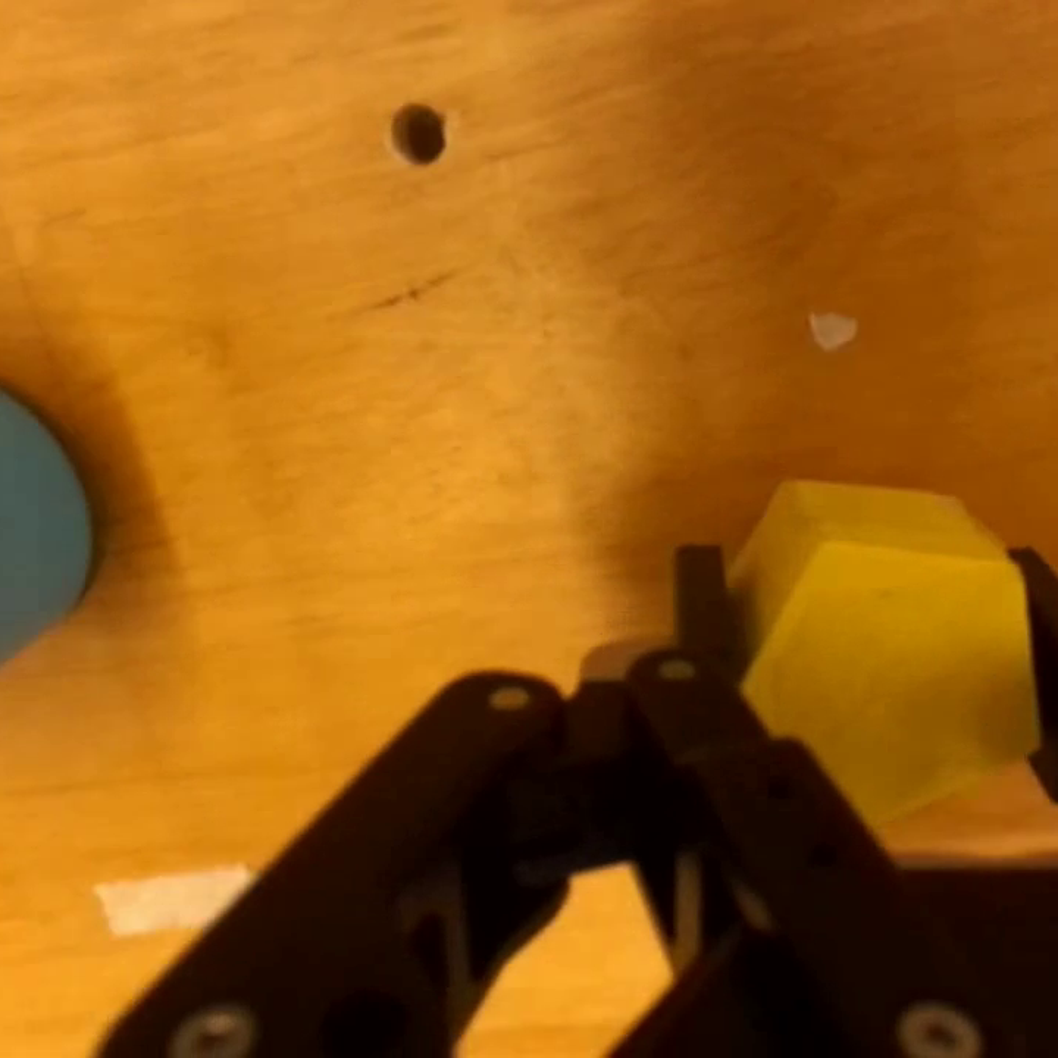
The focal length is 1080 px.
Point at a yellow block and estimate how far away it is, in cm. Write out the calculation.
Position in the image: (879, 585)
Opposite edges: (867, 488), (902, 811)
Apparent span = √((902 - 867)² + (811 - 488)²) = 325 px
Real span ≈ 4.6 cm
Depth = focal length · real span / apparent span = 1080 · 4.6 / 325 = 15.3 cm
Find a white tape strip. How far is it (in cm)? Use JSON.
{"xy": [174, 901], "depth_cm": 23.1}
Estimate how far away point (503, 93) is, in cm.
17.5
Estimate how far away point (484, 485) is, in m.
0.19
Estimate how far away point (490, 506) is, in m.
0.20
